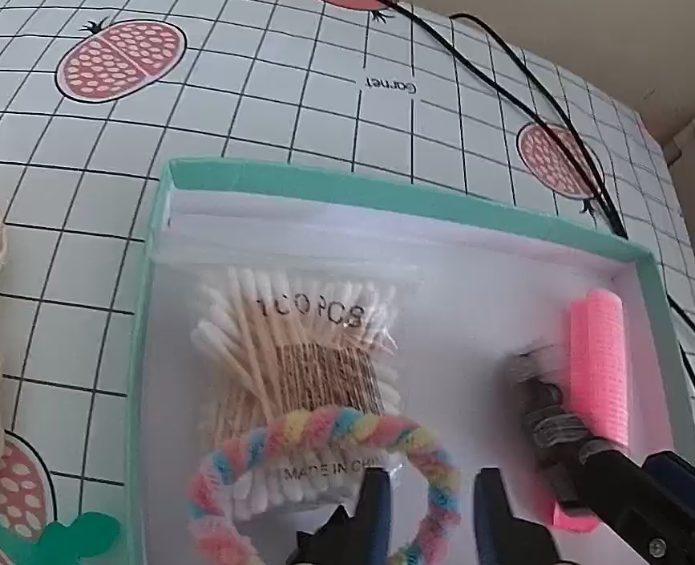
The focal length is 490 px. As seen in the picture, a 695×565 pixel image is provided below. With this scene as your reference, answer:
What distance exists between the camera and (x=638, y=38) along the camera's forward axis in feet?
1.140

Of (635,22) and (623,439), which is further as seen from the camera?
(635,22)

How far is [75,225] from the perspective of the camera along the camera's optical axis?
0.564 ft

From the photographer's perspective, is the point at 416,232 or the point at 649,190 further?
the point at 649,190

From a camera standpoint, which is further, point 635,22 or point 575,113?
point 635,22

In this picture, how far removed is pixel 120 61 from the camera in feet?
0.699

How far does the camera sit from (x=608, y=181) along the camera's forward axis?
28.4cm

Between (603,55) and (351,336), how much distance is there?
39.0cm

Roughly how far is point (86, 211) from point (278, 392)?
11.3 cm

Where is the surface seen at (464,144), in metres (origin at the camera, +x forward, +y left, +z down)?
(0.253, -0.060, -0.075)

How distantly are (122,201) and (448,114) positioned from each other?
17.5 cm

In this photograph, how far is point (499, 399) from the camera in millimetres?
186

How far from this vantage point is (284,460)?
0.402 feet

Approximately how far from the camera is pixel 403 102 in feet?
0.830

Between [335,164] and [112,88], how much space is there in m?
0.116

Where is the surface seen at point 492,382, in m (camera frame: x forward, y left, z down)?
(0.188, -0.058, 0.040)

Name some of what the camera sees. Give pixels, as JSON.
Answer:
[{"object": "pastel hair tie", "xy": [342, 441]}]

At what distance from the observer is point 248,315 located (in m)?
0.139
